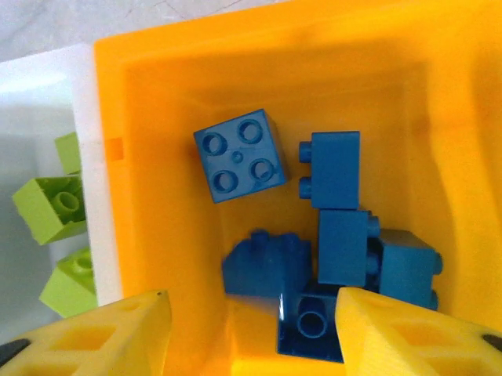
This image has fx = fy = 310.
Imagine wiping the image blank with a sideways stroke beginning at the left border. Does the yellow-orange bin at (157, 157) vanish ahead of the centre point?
yes
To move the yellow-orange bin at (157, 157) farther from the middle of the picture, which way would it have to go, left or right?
left
